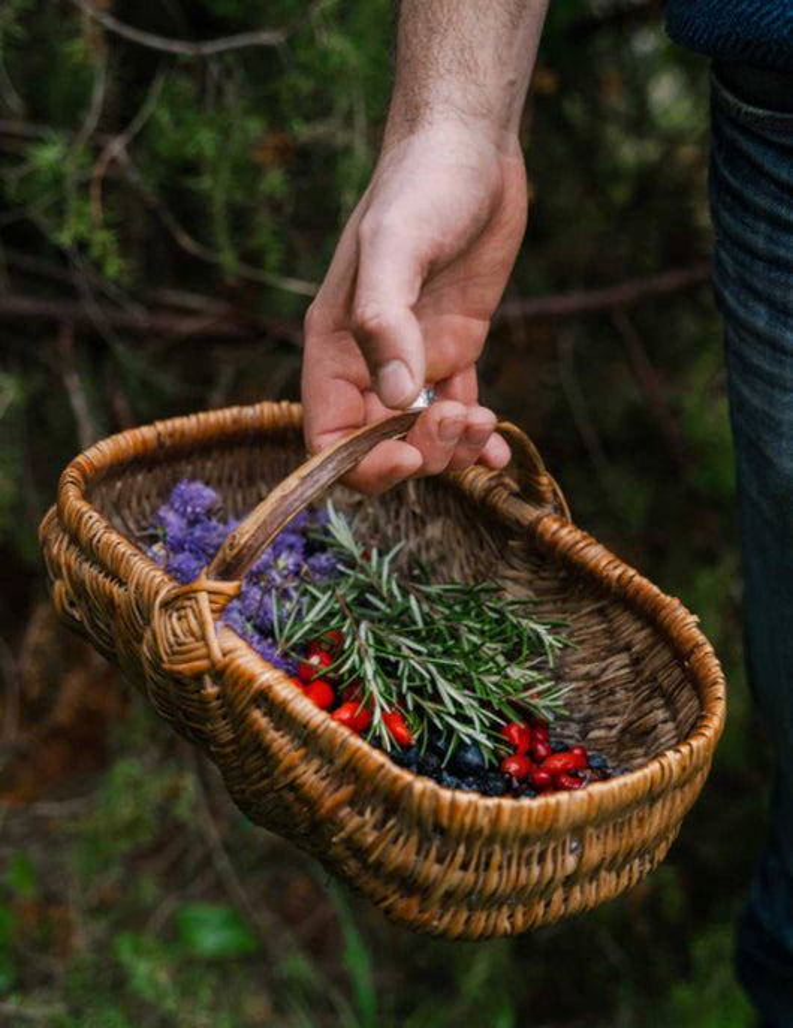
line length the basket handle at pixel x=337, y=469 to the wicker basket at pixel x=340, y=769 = 124 millimeters.
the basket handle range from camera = 655 millimeters.
